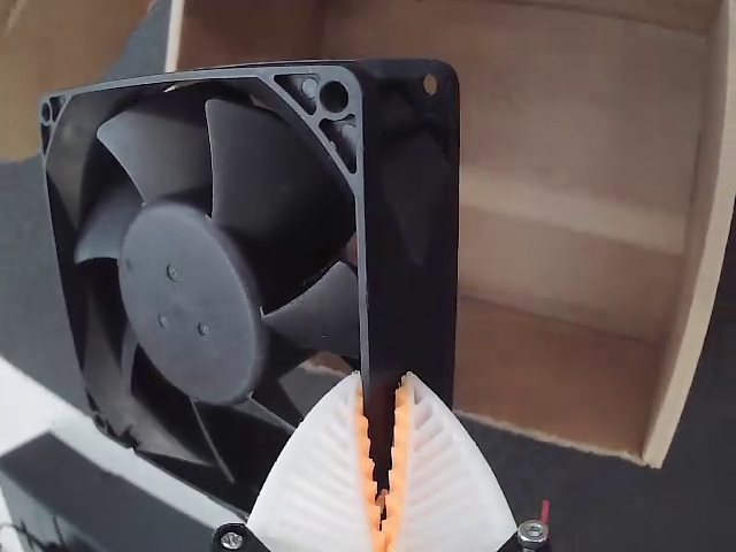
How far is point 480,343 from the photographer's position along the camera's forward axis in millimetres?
216

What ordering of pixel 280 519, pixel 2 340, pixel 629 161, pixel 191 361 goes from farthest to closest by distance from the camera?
pixel 2 340
pixel 629 161
pixel 191 361
pixel 280 519

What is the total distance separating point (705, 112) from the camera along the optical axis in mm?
180

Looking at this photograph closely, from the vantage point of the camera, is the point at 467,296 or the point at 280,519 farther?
the point at 467,296

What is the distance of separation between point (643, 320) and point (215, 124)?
0.171 m

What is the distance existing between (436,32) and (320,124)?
0.460 ft

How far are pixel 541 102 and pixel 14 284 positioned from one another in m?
0.427

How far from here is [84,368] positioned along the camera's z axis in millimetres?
201

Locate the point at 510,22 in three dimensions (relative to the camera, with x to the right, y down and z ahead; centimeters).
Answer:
(5.1, -10.3, 22.0)

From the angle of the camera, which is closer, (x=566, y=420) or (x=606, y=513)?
(x=566, y=420)

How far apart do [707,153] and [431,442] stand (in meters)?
0.115

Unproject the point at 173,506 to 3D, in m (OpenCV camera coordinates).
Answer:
(-0.155, 0.165, 0.433)

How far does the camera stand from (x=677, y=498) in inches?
9.25

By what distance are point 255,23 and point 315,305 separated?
0.134 meters

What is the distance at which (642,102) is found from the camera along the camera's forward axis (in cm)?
20.4

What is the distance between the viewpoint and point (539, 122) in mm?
225

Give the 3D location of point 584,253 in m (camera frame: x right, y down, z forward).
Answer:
(0.079, -0.014, 0.230)

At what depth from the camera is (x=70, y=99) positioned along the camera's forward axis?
0.516ft

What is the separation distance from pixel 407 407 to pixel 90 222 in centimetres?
11.9

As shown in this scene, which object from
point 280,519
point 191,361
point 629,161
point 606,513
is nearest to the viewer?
point 280,519

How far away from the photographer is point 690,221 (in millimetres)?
195

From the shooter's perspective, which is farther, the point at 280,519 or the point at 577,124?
the point at 577,124

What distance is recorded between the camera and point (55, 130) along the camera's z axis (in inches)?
6.41
